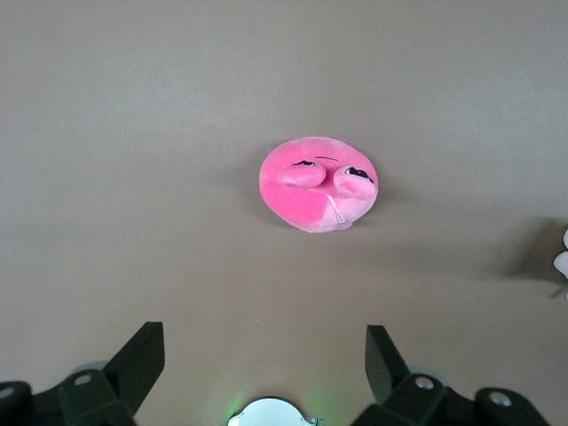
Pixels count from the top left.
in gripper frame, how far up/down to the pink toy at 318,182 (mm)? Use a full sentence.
For the arm to point straight at the pink toy at 318,182, its up/down shift in the gripper frame is 82 millimeters up.
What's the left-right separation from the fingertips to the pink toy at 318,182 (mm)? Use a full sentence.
The side-to-side move that centers the gripper on the pink toy at 318,182 is 50 millimeters right.
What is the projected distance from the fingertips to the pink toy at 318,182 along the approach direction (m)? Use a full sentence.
Along the gripper's pointing direction, the pink toy at 318,182 lies ahead of the fingertips by 0.289 meters.
